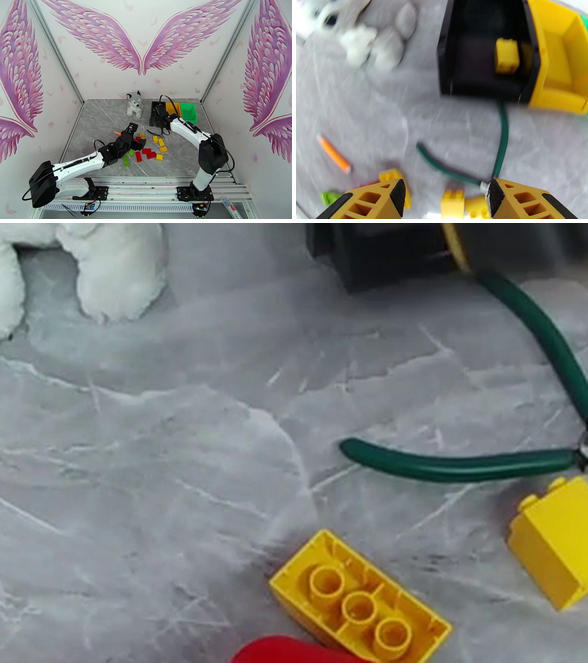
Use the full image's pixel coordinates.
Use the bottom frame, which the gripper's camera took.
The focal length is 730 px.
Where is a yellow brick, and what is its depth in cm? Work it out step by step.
Location: (361, 603)
Edge pixels: (290, 558), (426, 662)
Size in the image = √((426 - 290)² + (662 - 558)²) = 171 px
True size ≈ 6.5 cm
Depth = focal length · true size / size in the image = 730 · 6.5 / 171 = 27.7 cm
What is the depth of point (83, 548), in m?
0.286
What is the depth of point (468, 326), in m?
0.380
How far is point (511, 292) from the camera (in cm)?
38.4
